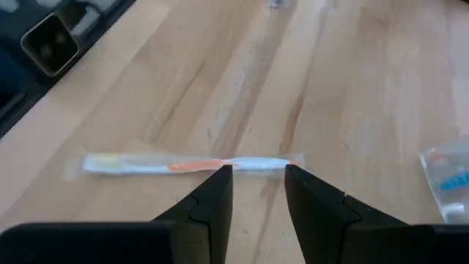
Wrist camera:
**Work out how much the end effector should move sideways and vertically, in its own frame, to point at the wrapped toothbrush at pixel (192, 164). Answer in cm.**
Move the gripper 4.8 centimetres left and 4.1 centimetres down.

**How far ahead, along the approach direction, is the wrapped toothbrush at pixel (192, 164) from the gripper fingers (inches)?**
Roughly 3.4 inches.

